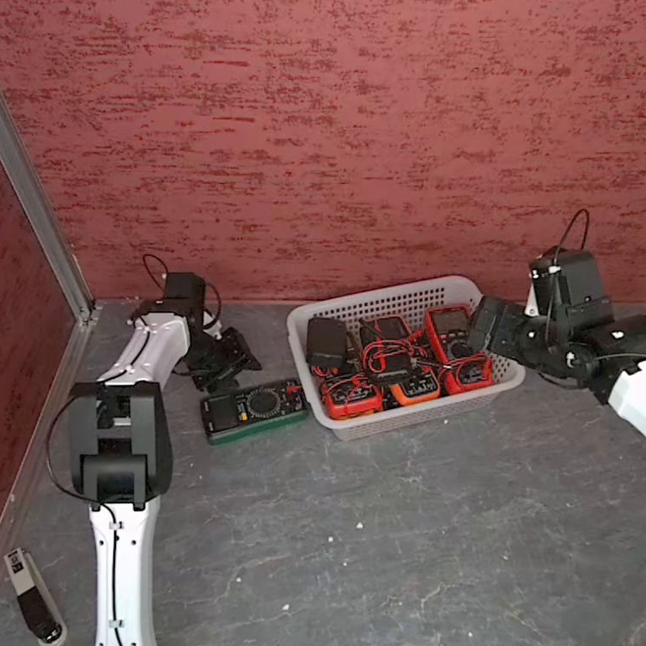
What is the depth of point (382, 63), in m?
0.890
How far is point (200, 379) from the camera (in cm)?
100.7
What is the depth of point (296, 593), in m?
0.877
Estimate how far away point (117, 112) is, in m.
0.958
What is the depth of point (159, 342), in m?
0.764
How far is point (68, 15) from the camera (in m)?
0.850
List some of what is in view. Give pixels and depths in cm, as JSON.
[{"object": "red clamp meter", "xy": [466, 364], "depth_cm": 101.7}, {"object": "black small device", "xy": [325, 341], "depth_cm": 106.1}, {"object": "small black multimeter", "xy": [387, 346], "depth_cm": 96.9}, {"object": "grey white handheld device", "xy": [47, 625], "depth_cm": 79.7}]
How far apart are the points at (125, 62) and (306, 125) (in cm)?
27.3
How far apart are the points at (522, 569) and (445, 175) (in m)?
0.637
